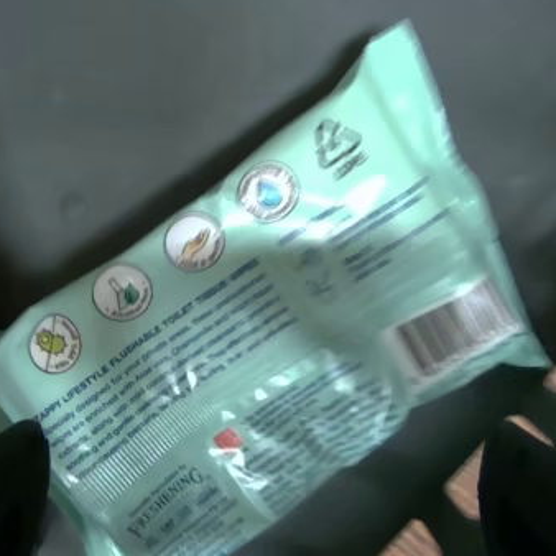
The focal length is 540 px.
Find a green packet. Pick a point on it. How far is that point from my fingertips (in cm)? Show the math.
Where the fingertips would meet: pixel (249, 450), depth: about 9.5 cm
Green packet: pixel (232, 359), depth: about 12.1 cm
Ahead = object depth - fingertip depth = 12.1 - 9.5 = 2.6 cm
Right of the fingertips: about -0.4 cm
Down from the fingertips: about -1.2 cm
Total distance = sqrt(ahead^2 + right^2 + down^2) = sqrt(2.6^2 + (-0.4)^2 + (-1.2)^2) = 2.9 cm
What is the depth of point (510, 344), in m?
0.13
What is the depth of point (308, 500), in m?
0.15
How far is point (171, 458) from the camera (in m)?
0.12
